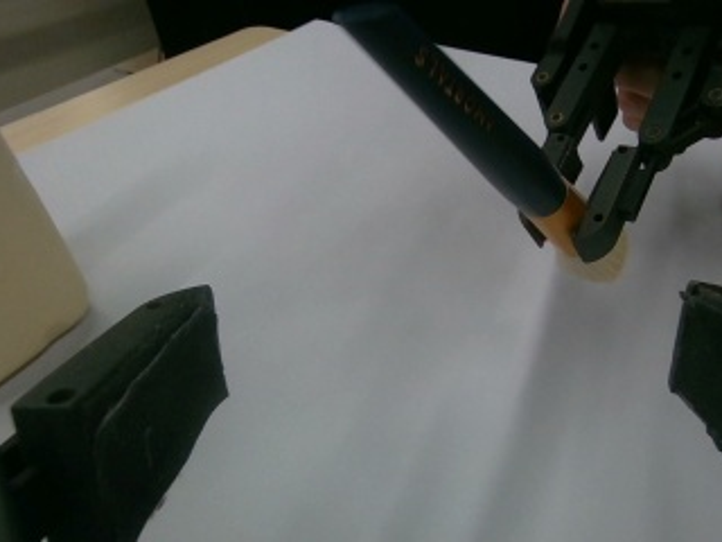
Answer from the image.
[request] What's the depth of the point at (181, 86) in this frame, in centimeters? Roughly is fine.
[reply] 47 centimeters from the camera.
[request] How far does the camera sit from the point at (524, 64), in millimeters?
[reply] The point at (524, 64) sits about 501 millimeters away.
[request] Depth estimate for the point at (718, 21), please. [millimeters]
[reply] Approximately 168 millimeters.
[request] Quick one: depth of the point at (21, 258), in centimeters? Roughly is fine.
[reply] Depth: 21 centimeters.
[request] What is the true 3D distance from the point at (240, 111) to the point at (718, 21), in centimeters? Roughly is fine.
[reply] Roughly 35 centimeters in a straight line.
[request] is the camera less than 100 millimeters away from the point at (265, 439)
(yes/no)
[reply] no
